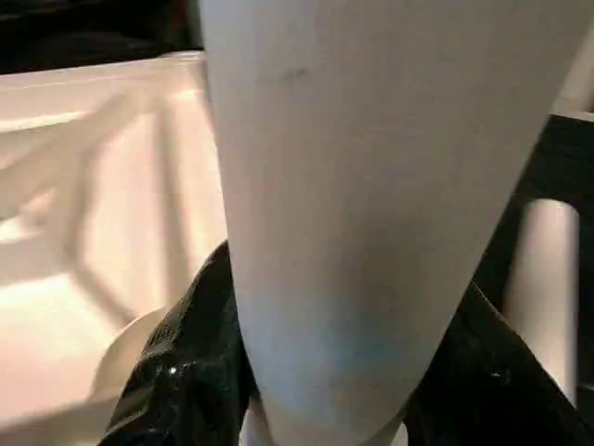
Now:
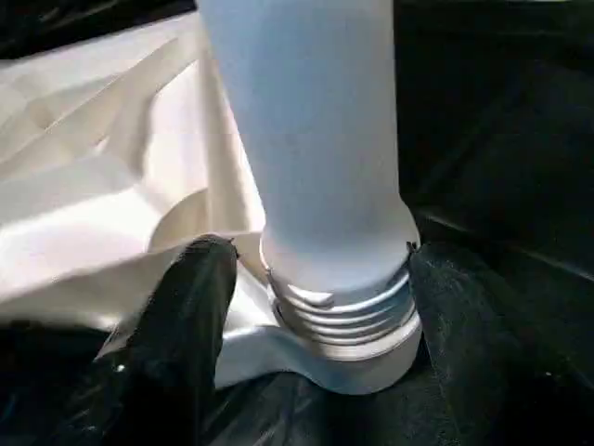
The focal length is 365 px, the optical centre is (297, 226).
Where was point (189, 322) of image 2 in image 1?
on the gripper
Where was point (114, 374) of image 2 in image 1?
on the gripper
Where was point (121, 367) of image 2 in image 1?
on the gripper
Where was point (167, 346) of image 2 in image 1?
on the gripper
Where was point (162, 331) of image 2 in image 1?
on the gripper
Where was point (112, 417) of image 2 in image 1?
on the gripper
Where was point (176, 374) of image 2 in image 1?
on the gripper
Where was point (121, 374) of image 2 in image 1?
on the gripper
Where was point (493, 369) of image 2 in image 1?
on the gripper
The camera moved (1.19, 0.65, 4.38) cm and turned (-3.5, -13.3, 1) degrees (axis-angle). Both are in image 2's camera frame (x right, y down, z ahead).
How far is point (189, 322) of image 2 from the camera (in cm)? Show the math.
In image 1: it moves with the camera, so can't triangulate
Depth by eye ≈ 6.6 cm
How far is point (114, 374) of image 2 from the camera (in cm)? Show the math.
In image 1: it moves with the camera, so can't triangulate
Depth by eye ≈ 5.5 cm
